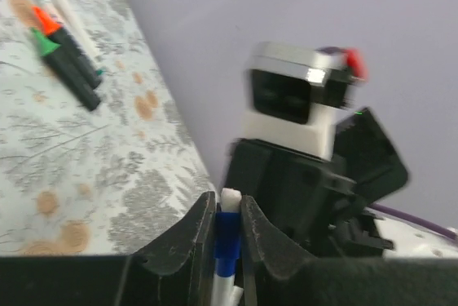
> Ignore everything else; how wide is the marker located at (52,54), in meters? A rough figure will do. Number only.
0.02
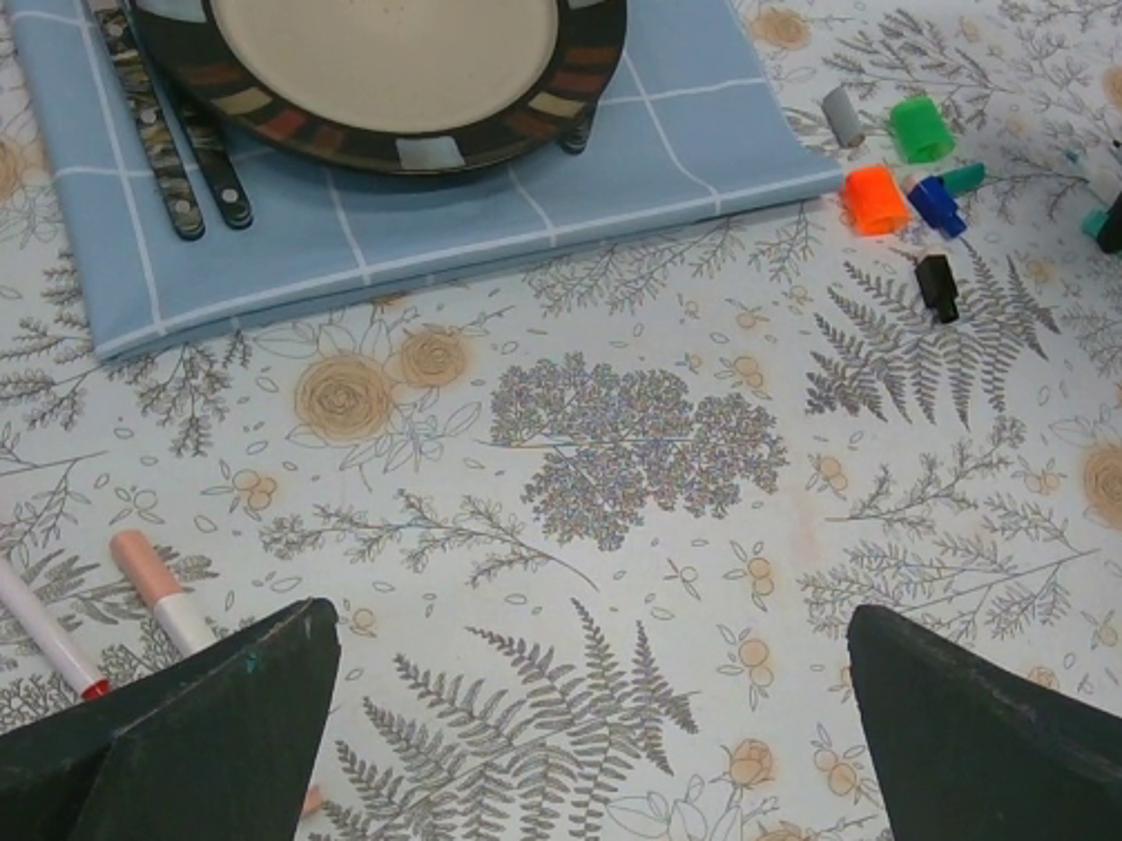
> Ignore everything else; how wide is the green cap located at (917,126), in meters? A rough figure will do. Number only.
0.03
